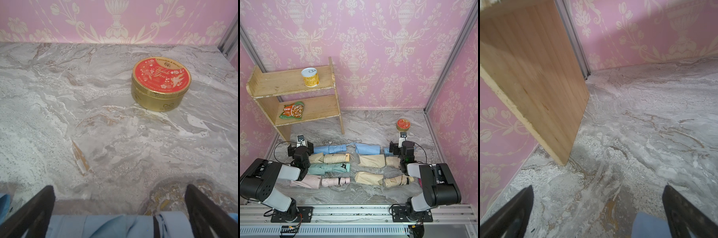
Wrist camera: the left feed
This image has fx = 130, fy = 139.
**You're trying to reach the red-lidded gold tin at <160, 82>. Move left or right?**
right

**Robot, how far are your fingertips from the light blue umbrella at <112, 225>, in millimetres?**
31 millimetres

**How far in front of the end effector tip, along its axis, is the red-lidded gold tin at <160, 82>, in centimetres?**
15.2 centimetres

